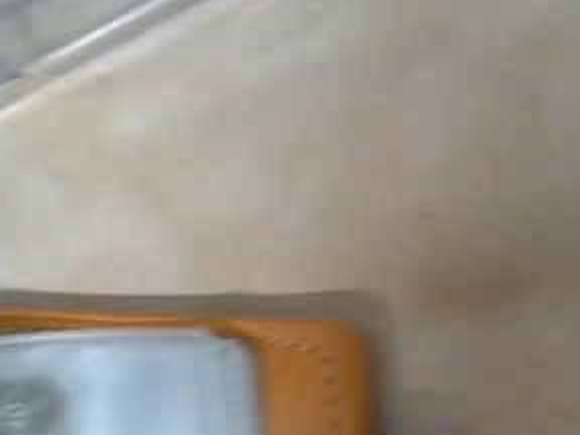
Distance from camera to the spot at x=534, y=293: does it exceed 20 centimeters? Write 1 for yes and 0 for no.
0
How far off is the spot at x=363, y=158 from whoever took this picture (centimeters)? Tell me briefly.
About 9.8 centimeters from the camera.
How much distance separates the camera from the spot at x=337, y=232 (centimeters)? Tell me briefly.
Around 10.0 centimeters.
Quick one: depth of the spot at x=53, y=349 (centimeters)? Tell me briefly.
11.4 centimeters.
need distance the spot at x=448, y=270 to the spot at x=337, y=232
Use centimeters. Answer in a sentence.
I get 1.5 centimeters.
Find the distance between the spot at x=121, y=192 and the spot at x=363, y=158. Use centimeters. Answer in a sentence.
I'd say 3.5 centimeters.
